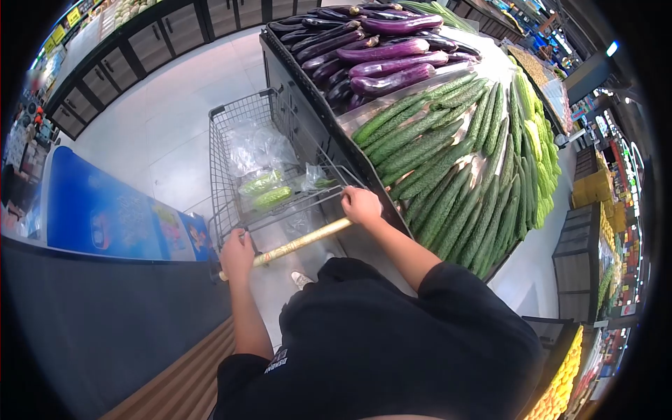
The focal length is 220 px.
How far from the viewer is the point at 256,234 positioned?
1352 millimetres

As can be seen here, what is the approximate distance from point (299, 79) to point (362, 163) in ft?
1.440

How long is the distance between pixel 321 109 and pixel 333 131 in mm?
102

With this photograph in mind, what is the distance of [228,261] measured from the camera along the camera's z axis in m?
0.453

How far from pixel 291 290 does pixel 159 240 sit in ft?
2.724

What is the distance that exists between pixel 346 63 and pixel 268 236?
1.117 meters

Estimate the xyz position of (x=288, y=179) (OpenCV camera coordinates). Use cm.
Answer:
(-19.9, -14.8, 105.7)

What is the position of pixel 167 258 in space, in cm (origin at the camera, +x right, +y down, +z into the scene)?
(-64.3, 19.8, 66.1)

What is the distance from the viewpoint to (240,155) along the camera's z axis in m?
1.003

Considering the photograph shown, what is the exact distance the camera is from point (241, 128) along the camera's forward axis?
38.56 inches

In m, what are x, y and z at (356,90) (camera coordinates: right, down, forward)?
(0.085, -0.359, 0.582)

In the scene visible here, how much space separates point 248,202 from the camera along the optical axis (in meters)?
1.000

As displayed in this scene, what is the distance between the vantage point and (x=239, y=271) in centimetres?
44.1

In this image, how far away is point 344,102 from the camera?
26.19 inches

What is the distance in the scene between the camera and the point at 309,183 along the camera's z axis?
86.7cm

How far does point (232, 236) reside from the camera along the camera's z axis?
48.7 centimetres

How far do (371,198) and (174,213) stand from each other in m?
0.968
